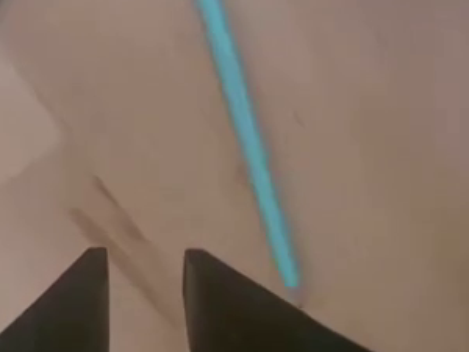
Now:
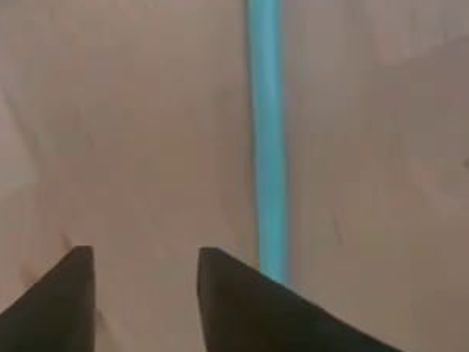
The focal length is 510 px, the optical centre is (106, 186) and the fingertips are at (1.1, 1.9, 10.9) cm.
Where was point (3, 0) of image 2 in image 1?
[7, 8]
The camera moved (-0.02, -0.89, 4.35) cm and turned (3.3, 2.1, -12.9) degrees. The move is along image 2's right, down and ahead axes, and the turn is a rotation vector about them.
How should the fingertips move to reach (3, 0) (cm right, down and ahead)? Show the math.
In image 1: (7, 8)
Lens distortion: small
Corrected for the turn = (7, 8) rotated by (-3.3, -2.1, 12.9) degrees = (28, 20)
Parallax in x = 28 - 3 = 25 px
Pixels from centre = 28 - 106 = -78 px
Depth = (focal length * move right - pixels from centre * move ahead) / parallax = (510 * (-0.02) - (-78) * 4.35) / 25 = (-10.2 - (-339.3)) / 25 = 329.1 / 25 = 13.2 cm
Right of the camera = (x - centre x) * depth / focal length = (3 - 106) * 13.2 / 510 = -2.7 cm
Down from the camera = (y - centre y) * depth / focal length = (0 - 186) * 13.2 / 510 = -4.8 cm
Offset = (right, down, depth) - fingertips = (-2.7, -4.8, 13.2) - (1.1, 1.9, 10.9) = (-3.8, -6.7, 2.3) cm
Is that point where the fingertips would close? no
